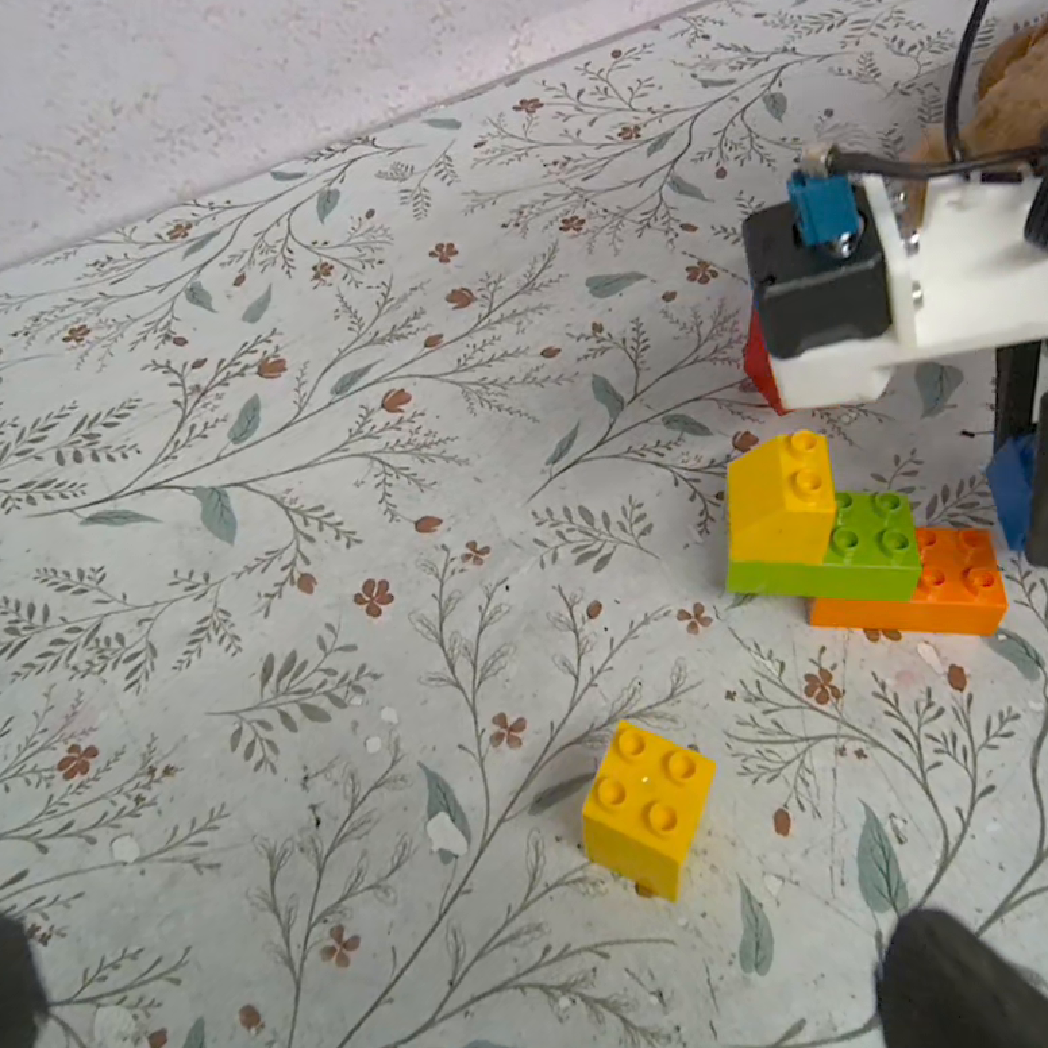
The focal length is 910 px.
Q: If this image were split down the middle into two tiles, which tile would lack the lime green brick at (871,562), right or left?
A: left
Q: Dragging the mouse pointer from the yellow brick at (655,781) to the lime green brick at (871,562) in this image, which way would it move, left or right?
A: right
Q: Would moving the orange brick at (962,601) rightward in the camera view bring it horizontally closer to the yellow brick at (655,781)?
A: no
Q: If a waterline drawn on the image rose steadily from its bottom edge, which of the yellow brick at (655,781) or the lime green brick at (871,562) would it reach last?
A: the lime green brick
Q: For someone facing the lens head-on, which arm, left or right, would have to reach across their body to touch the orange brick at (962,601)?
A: right
